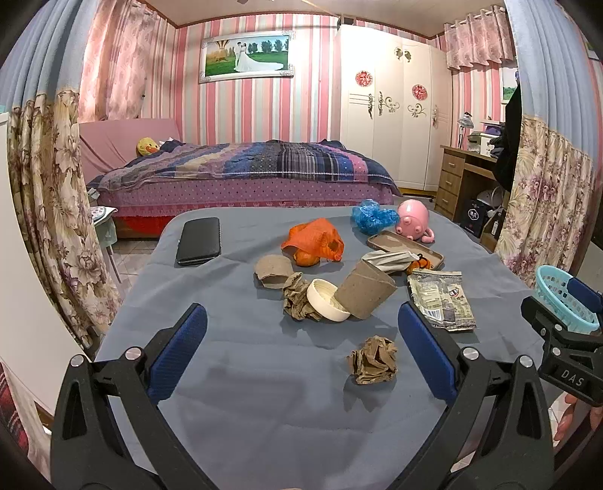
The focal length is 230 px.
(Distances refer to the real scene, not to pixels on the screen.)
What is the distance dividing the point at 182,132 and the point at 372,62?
2.72 meters

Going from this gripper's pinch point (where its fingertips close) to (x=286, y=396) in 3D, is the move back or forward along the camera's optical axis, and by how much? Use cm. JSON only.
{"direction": "forward", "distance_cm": 4.6}

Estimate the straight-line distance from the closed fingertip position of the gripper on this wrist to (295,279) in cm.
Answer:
14.4

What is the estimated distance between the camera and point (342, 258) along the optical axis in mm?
393

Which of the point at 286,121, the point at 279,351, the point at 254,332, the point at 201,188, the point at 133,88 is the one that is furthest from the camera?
the point at 286,121

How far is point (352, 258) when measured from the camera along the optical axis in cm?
39.7

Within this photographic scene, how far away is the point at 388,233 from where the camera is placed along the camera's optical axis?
18.67 inches

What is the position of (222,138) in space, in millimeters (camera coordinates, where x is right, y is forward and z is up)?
(-1115, 2929, 1425)

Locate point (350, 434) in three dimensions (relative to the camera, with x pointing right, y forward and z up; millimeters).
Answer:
(41, 141, -163)

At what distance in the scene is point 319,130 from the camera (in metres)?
2.97

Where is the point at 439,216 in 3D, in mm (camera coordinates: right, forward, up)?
(398, 584, 66)

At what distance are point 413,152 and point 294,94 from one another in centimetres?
174.7

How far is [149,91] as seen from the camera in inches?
78.00

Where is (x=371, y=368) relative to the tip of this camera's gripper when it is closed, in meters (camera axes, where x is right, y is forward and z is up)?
(0.063, 0.051, -0.082)

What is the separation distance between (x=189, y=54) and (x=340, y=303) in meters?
3.80

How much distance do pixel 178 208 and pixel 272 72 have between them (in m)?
2.46

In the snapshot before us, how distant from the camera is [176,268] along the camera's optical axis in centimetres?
34.3

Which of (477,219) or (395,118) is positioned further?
(395,118)

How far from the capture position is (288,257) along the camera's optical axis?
1.273ft

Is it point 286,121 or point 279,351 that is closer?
point 279,351

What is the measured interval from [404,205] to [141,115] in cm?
294.3

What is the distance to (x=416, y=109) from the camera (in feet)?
7.55

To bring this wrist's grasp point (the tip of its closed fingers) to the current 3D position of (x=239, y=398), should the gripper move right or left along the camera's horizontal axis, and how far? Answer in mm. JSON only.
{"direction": "left", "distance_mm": 56}

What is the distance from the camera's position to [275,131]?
9.674ft

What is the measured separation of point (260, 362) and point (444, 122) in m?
3.33

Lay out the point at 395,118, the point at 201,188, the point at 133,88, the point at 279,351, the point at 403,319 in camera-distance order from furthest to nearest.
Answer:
the point at 395,118, the point at 133,88, the point at 201,188, the point at 279,351, the point at 403,319

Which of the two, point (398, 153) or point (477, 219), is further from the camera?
point (398, 153)
